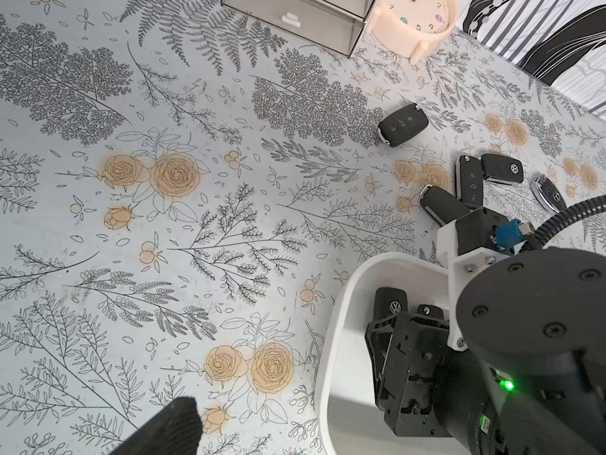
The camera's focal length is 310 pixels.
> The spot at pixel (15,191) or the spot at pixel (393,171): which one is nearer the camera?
the spot at pixel (15,191)
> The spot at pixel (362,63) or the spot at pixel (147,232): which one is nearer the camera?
the spot at pixel (147,232)
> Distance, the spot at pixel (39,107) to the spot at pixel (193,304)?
20.0 centimeters
